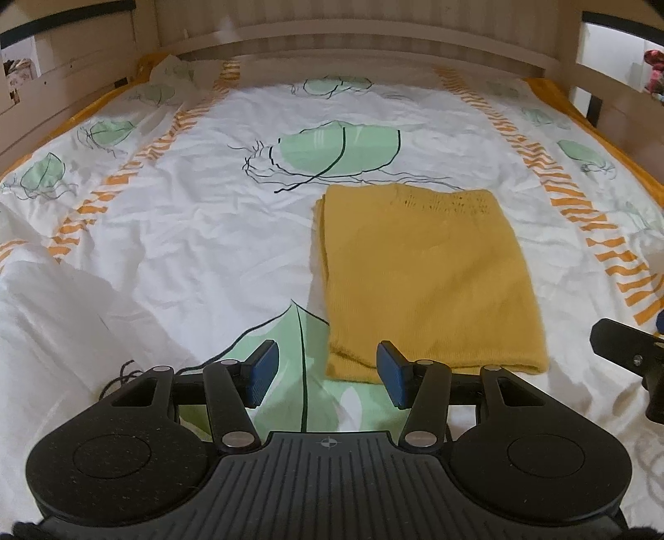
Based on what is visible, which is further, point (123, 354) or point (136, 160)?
point (136, 160)

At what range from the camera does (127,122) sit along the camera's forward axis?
0.663 meters

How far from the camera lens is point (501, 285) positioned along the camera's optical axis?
9.93 inches

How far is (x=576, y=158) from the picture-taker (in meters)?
0.527

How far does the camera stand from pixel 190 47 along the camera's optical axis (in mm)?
1009

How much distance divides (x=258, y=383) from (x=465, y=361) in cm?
17.2

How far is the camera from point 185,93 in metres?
0.830

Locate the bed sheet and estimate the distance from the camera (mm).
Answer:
(187,233), 363 mm

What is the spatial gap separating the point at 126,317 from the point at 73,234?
0.847ft

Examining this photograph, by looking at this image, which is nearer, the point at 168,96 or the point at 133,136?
the point at 133,136

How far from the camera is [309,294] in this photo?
28.3 cm

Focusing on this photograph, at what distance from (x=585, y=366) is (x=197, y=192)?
1.743 feet

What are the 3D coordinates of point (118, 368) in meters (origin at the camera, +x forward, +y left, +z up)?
(0.224, 0.188, -0.081)

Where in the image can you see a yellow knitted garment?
(428, 270)

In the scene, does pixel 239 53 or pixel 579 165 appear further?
pixel 239 53

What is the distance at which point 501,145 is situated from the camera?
53.4cm

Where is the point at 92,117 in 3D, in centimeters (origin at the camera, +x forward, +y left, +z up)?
(61.4, 68.6, 46.9)

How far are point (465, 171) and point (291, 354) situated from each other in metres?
0.411

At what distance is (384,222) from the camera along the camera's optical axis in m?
0.310
